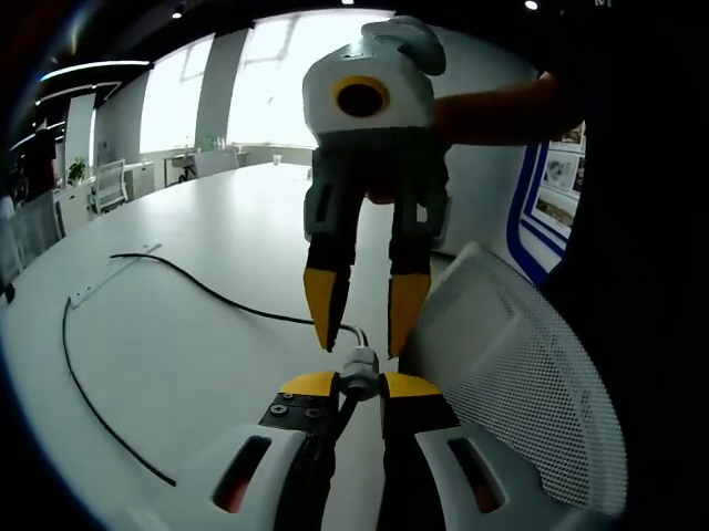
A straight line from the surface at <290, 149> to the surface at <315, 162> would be 2.724 meters long.
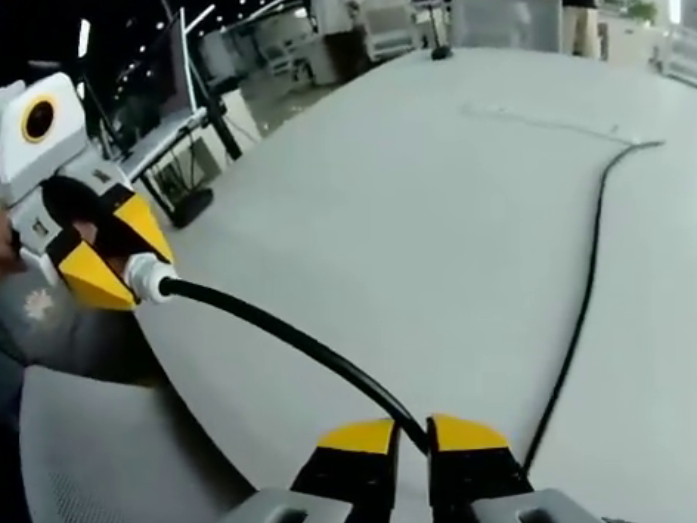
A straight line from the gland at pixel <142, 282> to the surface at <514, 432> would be 0.225 meters long.
